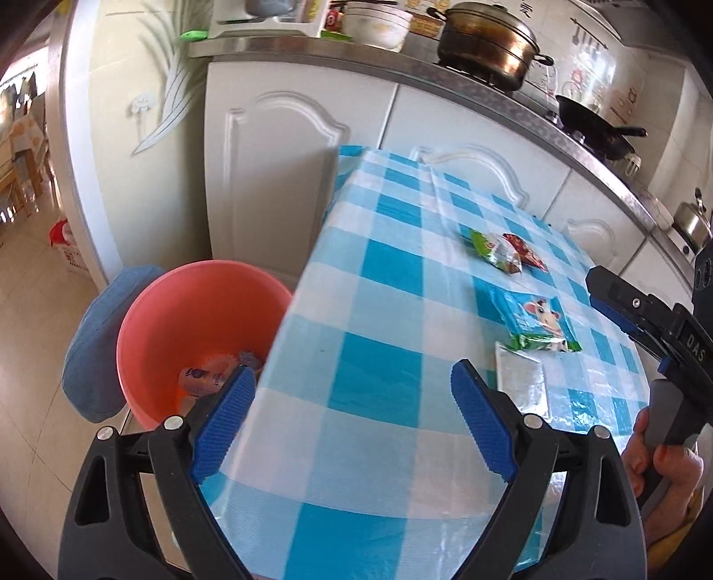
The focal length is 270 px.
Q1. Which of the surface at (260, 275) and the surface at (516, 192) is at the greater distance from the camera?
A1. The surface at (516, 192)

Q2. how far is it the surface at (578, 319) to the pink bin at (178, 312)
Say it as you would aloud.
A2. Fifty-four centimetres

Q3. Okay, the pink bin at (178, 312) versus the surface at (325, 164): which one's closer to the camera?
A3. The pink bin at (178, 312)

